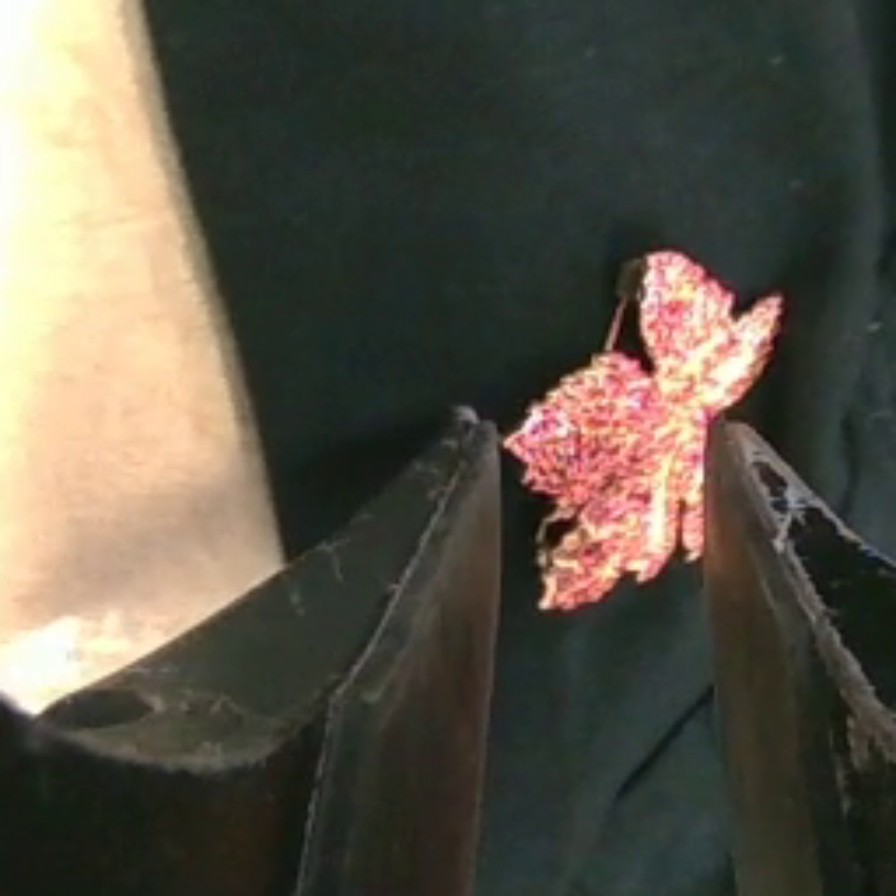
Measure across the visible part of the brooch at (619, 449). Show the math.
Actual span ≈ 4.4 cm
Endpoints: (563, 611), (687, 257)
Span in pixels = √((687 - 563)² + (611 - 257)²) = 375 px
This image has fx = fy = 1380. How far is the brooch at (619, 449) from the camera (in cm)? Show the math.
Distance = focal length × actual span / span in pixels = 1380 × 4.4 / 375 = 16.2 cm
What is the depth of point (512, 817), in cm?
16.6
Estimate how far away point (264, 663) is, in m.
0.08
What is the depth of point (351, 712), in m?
0.07
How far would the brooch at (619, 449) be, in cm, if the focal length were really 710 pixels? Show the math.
Distance = focal length × actual span / span in pixels = 710 × 4.4 / 375 = 8.3 cm
